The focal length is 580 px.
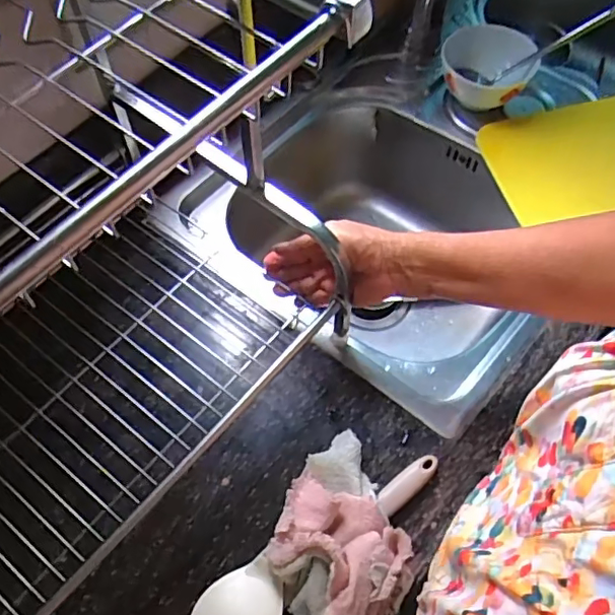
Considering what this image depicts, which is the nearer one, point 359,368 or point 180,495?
point 180,495

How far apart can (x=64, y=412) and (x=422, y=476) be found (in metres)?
0.33

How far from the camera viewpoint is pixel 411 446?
1.767 feet

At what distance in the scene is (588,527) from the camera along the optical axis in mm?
252

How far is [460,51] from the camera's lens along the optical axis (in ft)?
2.55

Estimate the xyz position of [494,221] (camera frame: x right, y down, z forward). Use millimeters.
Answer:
(285, -121, 937)

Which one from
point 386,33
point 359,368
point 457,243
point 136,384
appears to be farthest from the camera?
point 386,33

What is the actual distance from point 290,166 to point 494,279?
0.52 m

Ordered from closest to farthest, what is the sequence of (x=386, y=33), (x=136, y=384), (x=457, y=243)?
1. (x=457, y=243)
2. (x=136, y=384)
3. (x=386, y=33)

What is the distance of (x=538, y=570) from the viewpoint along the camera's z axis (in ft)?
0.84

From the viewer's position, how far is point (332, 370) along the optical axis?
1.915 ft

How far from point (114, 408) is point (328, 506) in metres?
0.21

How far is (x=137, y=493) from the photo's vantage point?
0.47 m

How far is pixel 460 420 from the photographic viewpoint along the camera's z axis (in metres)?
0.56

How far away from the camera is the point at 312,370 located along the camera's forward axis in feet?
1.91

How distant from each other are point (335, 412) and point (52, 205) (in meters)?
0.35

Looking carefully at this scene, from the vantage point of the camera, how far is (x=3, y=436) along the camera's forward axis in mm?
487

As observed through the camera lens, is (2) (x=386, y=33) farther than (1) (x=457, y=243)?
Yes

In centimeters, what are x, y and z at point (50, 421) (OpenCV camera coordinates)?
(-23.0, 10.5, 50.2)

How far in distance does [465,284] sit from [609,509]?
25.5 centimetres

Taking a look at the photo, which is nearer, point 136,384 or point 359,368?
point 136,384

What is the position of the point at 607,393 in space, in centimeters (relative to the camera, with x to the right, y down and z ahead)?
(14.6, 4.5, 28.8)

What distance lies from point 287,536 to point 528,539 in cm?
20.8
